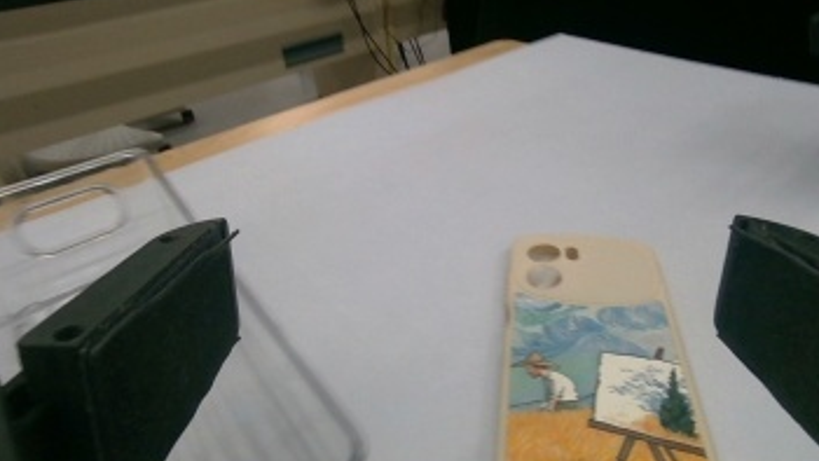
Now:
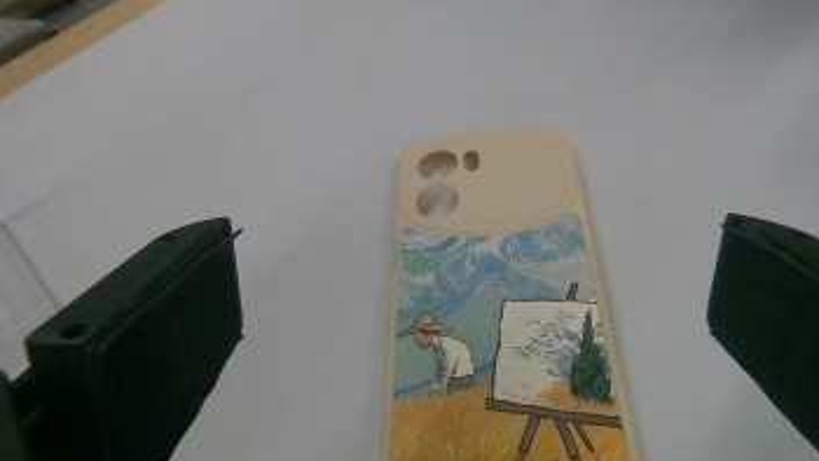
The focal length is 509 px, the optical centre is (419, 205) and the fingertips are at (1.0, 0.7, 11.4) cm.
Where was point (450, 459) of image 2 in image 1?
[557, 459]
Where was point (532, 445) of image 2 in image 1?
[628, 458]
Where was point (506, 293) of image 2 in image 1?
[603, 347]
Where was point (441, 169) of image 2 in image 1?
[545, 257]
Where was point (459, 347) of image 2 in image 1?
[565, 380]
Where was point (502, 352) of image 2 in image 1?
[601, 388]
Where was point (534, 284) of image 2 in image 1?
[627, 344]
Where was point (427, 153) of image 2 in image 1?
[534, 244]
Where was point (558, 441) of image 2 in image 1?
[650, 458]
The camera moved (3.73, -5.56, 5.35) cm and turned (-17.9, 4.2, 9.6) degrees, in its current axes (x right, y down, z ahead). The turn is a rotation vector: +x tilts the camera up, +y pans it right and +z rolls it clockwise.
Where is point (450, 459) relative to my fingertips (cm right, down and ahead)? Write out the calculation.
Match in image 1: (557, 459)
Lens distortion: small
With the camera's turn undone = (557, 459) rotated by (17.9, -4.2, -9.6) degrees = (531, 260)
Parallax in y = 260 - 459 = -199 px
Pixels from centre = 260 - 205 = 55 px
Depth = (focal length * move down - pixels from centre * move ahead) / parallax = (509 * (-5.56) - 55 * 5.35) / (-199) = (-2830.04 - 294.25) / (-199) = -3124.29 / (-199) = 15.7 cm
Right of the camera = (x - centre x) * depth / focal length = (450 - 419) * 15.7 / 509 = 1.0 cm
Down from the camera = (y - centre y) * depth / focal length = (459 - 205) * 15.7 / 509 = 7.8 cm
From the fingertips = (right, down, depth) - fingertips = (1.0, 7.8, 15.7) - (1.0, 0.7, 11.4) = (0.0, 7.1, 4.3) cm
Between the fingers? no
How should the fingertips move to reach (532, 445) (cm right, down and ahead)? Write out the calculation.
Match in image 1: (628, 458)
Lens distortion: small
With the camera's turn undone = (628, 458) rotated by (17.9, -4.2, -9.6) degrees = (592, 248)
Parallax in y = 248 - 445 = -197 px
Pixels from centre = 248 - 205 = 43 px
Depth = (focal length * move down - pixels from centre * move ahead) / parallax = (509 * (-5.56) - 43 * 5.35) / (-197) = (-2830.04 - 230.05) / (-197) = -3060.09 / (-197) = 15.5 cm
Right of the camera = (x - centre x) * depth / focal length = (532 - 419) * 15.5 / 509 = 3.4 cm
Down from the camera = (y - centre y) * depth / focal length = (445 - 205) * 15.5 / 509 = 7.3 cm
From the fingertips = (right, down, depth) - fingertips = (3.4, 7.3, 15.5) - (1.0, 0.7, 11.4) = (2.4, 6.6, 4.1) cm
Between the fingers? no
